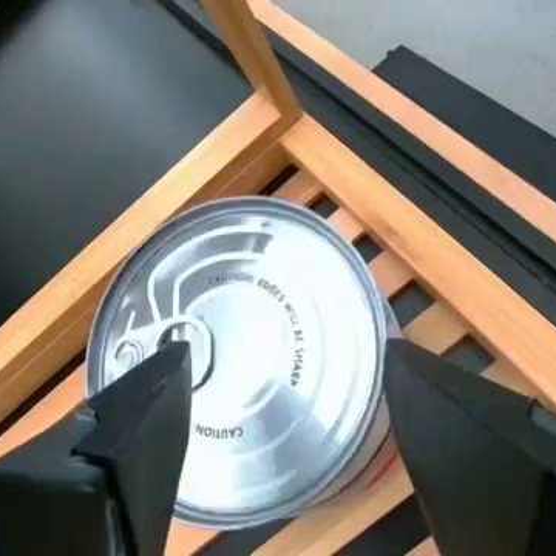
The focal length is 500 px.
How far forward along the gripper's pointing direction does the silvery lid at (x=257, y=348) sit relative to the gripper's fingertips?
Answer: The remaining forward travel before the fingers are even with the silvery lid at (x=257, y=348) is 1.9 centimeters.
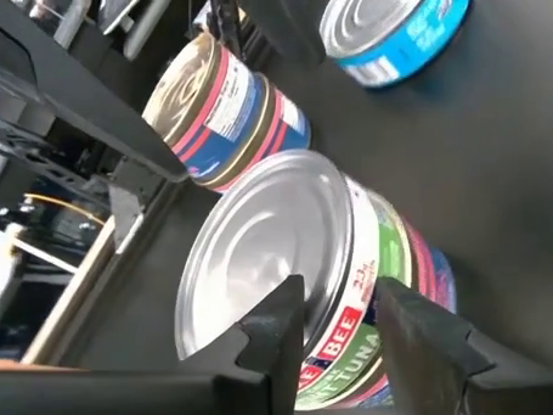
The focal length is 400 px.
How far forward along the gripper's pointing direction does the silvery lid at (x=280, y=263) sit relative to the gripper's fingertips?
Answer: The remaining forward travel before the fingers are even with the silvery lid at (x=280, y=263) is 1.3 centimeters.
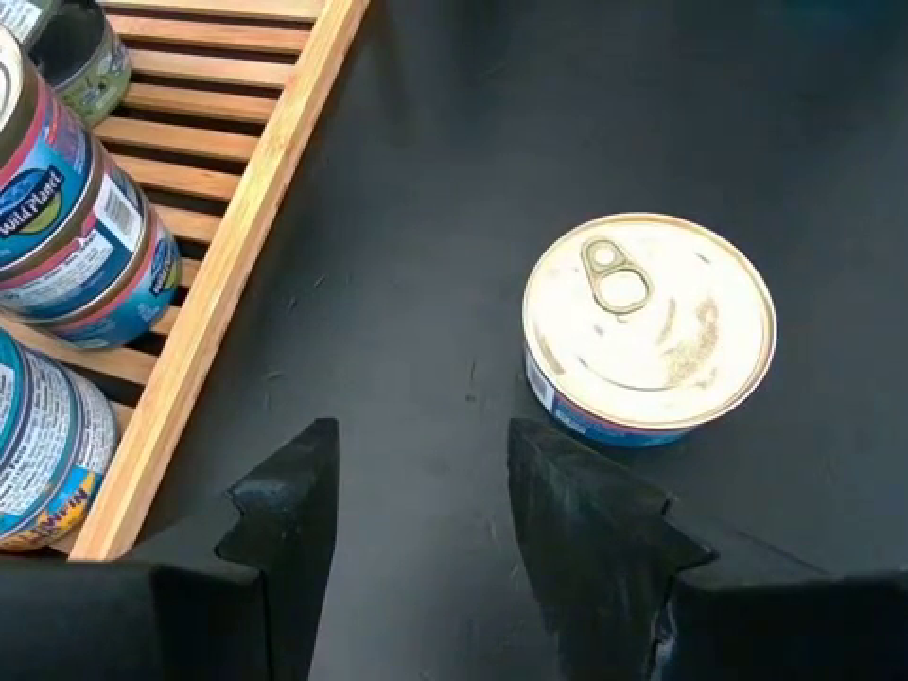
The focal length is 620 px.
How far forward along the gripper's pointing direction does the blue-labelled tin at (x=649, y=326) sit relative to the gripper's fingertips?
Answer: The remaining forward travel before the fingers are even with the blue-labelled tin at (x=649, y=326) is 10.6 centimeters.
